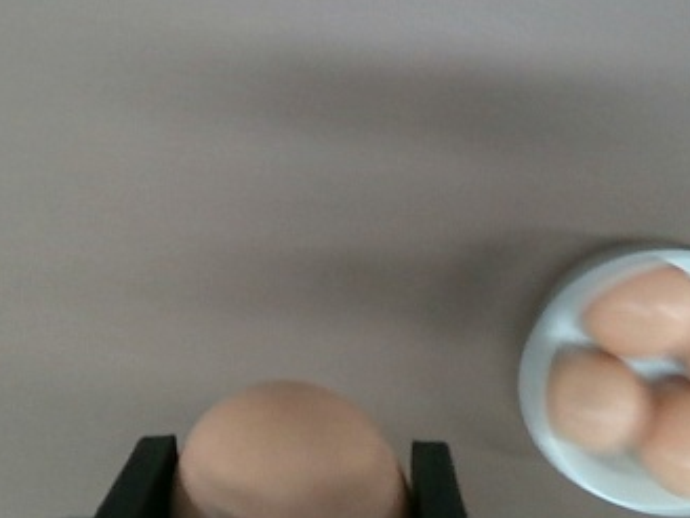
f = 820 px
Q: Can you measure the spot at pixel (x=510, y=405) to the spot at pixel (x=373, y=87) (cm)?
A: 16.9
Q: In this image, which is closer: the egg seen at (x=293, y=514) or the spot at pixel (x=207, y=264)?
A: egg seen at (x=293, y=514)
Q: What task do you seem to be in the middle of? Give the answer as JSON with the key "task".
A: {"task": "moving eggs into or out of a bowl"}
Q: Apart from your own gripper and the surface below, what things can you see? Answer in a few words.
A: Several eggs and a bowl
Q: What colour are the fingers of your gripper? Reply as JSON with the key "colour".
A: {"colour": "black"}
Q: For this image, determine the depth of the spot at pixel (x=510, y=405). [cm]
A: 40.4
